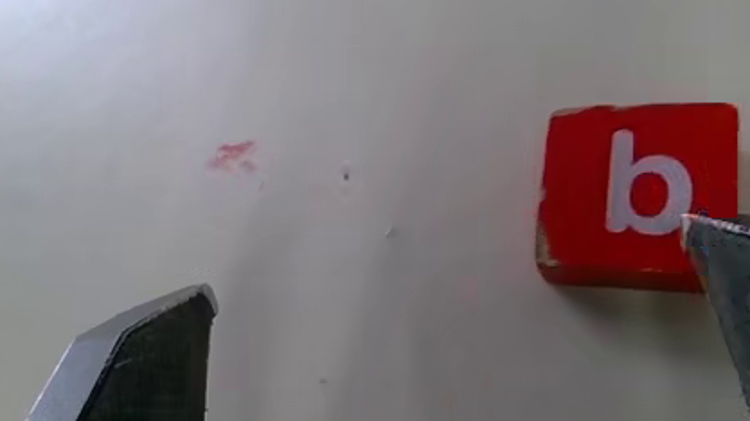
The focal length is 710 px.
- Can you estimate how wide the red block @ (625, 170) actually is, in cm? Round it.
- 3 cm
